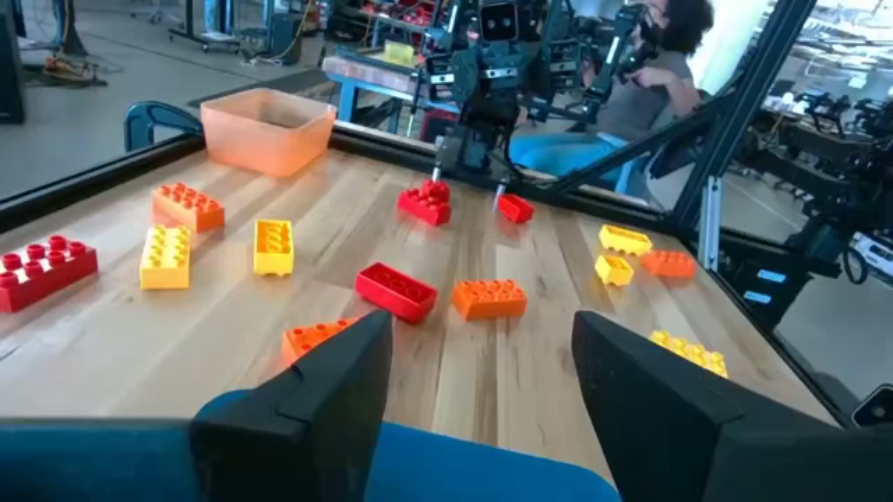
### Which piece, right or left, would the yellow block at column 165, row 251 land in if the picture were sliced top to bottom at a point between the yellow block at column 165, row 251 and the orange two-by-four block at column 484, row 299?
left

### A vertical partition drawn in the image halfway between the red block at column 57, row 262 and the orange two-by-four block at column 484, row 299 splits the picture in two. Which part holds the orange two-by-four block at column 484, row 299: right or left?
right

### To tow the red block at column 57, row 262 closer to the centre of the photo, which side of it should the rope be tied to, left or right?
right

